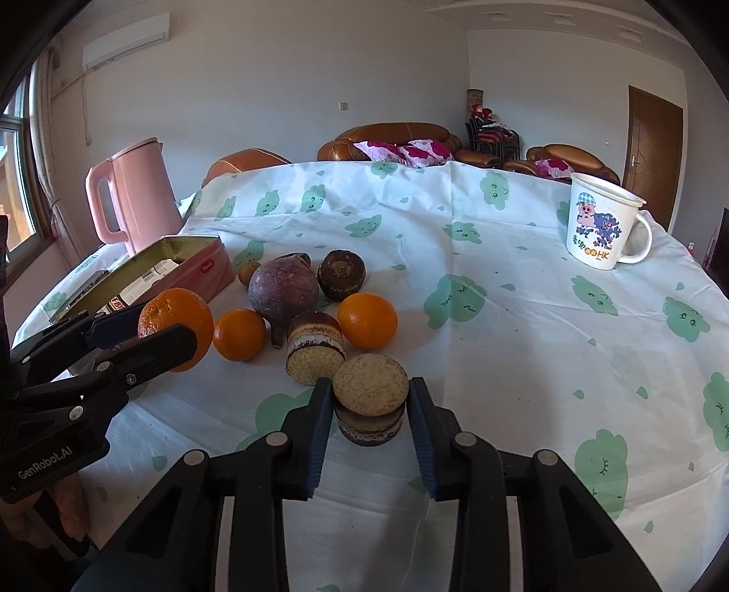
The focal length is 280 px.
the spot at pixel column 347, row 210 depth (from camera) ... 40.0 cm
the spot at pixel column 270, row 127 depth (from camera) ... 205.1 cm
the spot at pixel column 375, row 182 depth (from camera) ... 39.8 cm
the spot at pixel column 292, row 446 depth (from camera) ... 7.7 cm
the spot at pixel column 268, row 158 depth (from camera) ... 125.6 cm
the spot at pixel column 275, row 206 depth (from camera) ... 44.2 cm
